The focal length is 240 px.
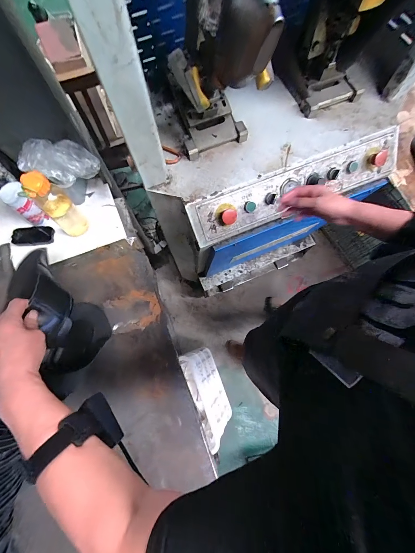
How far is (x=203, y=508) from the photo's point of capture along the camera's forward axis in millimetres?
224

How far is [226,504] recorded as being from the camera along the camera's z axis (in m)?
0.22

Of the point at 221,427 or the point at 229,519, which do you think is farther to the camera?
the point at 221,427

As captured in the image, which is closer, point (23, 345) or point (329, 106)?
point (23, 345)

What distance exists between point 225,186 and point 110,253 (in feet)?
1.26

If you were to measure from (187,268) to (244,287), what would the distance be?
393 mm

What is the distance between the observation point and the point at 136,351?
66.2 cm

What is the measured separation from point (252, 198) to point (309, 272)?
3.259ft

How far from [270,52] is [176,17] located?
0.52 metres

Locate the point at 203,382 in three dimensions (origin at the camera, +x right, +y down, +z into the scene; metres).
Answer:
(-0.015, 0.432, 0.988)

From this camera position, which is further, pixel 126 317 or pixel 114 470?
pixel 126 317

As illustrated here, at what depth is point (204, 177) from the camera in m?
0.64

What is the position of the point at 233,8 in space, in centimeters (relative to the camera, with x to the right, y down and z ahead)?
(3.5, -36.3, 32.9)

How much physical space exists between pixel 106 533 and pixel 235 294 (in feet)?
4.22

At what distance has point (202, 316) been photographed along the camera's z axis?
4.678ft

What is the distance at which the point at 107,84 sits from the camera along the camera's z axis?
380mm

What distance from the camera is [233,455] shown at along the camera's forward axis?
1255mm

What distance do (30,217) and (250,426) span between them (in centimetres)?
132.0

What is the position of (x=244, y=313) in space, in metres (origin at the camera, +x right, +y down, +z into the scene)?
(0.221, 0.221, 1.462)

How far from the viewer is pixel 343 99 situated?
27.56 inches

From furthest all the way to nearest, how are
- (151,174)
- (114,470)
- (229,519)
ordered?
(151,174), (114,470), (229,519)

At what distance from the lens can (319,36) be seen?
60.3 centimetres

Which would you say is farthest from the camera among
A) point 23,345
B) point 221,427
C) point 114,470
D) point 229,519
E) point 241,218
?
point 221,427
